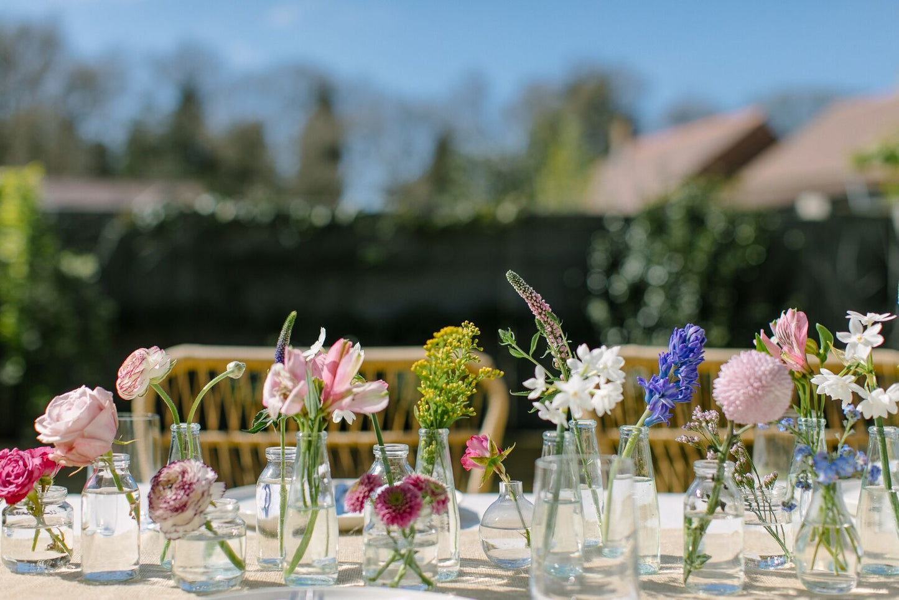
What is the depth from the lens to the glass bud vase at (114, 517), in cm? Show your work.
Edge pixels: (114, 453), (113, 582)
Physical size across the view ≈ 14.1 cm
Size in the image = √((114 - 113)² + (582 - 453)²) = 129 px
Focal length ≈ 820 px
Distance = focal length · physical size / size in the image = 820 · 14.1 / 129 = 89.6 cm
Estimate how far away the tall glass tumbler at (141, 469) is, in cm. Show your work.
Edge pixels: (141, 413), (141, 531)
Physical size across the view ≈ 16.5 cm
Size in the image = 531 - 413 = 118 px
Distance = focal length · physical size / size in the image = 820 · 16.5 / 118 = 114.7 cm
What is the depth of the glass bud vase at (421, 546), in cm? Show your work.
Edge pixels: (424, 506), (424, 590)
Physical size across the view ≈ 8.5 cm
Size in the image = 590 - 506 = 84 px
Distance = focal length · physical size / size in the image = 820 · 8.5 / 84 = 83.0 cm
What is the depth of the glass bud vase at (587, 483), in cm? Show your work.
Edge pixels: (582, 419), (598, 544)
Physical size across the view ≈ 13.8 cm
Size in the image = √((598 - 582)² + (544 - 419)²) = 126 px
Distance = focal length · physical size / size in the image = 820 · 13.8 / 126 = 89.8 cm
